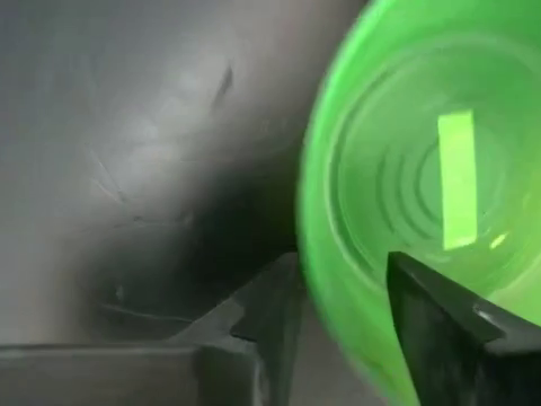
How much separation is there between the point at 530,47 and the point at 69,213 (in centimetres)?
15.2

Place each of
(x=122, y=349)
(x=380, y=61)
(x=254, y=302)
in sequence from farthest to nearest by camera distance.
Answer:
(x=380, y=61)
(x=254, y=302)
(x=122, y=349)

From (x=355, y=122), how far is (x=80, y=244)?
0.296 feet

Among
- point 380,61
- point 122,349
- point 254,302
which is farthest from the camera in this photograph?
point 380,61

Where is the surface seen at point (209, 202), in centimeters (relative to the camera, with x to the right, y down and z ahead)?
(-1.9, 0.0, 11.8)

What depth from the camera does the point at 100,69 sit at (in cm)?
11.3

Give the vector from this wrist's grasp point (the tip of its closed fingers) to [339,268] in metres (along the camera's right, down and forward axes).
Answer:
(0.000, 0.000, 0.004)

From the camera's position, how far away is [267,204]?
0.120 m

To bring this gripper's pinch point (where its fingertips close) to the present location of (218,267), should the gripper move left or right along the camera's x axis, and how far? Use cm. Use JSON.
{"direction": "left", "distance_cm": 3.8}

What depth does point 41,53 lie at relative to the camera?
4.36 inches

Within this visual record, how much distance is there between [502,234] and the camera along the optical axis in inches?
4.66

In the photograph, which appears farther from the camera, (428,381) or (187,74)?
(187,74)

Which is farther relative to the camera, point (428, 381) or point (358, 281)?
point (358, 281)

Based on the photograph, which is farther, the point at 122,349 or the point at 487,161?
the point at 487,161

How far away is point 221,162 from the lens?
0.118 metres

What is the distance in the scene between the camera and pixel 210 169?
11.7 centimetres

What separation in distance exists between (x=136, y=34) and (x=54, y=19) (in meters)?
0.022

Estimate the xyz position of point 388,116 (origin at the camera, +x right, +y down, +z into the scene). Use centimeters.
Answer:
(3.7, -2.7, 11.2)

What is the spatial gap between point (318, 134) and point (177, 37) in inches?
2.05

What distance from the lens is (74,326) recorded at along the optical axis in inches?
4.52

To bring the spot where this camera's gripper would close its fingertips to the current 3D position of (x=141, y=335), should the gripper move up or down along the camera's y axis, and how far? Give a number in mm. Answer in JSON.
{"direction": "down", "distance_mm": 21}

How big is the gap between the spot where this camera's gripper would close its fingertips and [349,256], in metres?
0.008

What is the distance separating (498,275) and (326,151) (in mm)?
75

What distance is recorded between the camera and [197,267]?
0.118m

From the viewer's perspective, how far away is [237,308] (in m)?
0.071

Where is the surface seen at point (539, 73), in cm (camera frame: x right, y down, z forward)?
(8.9, -4.3, 11.1)
